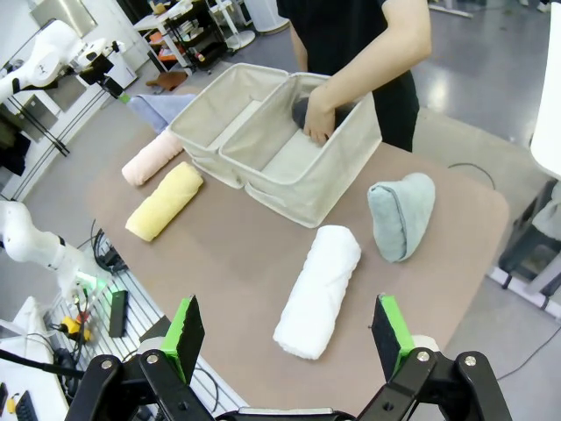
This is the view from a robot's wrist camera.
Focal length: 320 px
From this vantage point, how far off is the white roll located at (317, 292)? Report lengths in centimetres.
Answer: around 48.3 centimetres
Depth of the grey-teal triangle towel located at (401, 215) from the viewer? Report lengths in centimetres.
Answer: around 42.2 centimetres
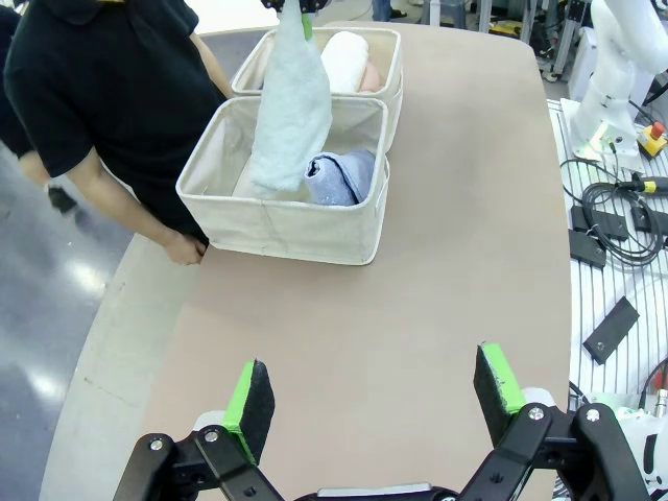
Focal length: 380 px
From this vantage point, how far off is the baskets located at (283, 214)? Report lengths in centimetres.
Answer: around 48.8 centimetres
Depth of the spot at pixel (403, 406) from the viewer? Report lengths in centimetres.
Answer: around 46.5 centimetres
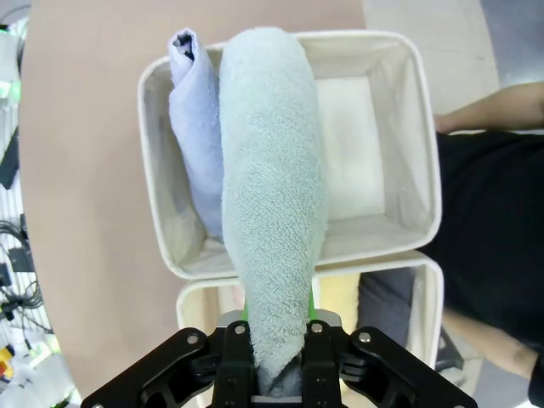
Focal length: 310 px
From this vantage point, how far off is the light blue towel located at (194, 144)? Report lengths in centimetres.
Answer: around 29.2 centimetres
Depth of the grey-teal towel located at (272, 205) from the viewer? Report lengths in centimetres.
Answer: around 12.2 centimetres
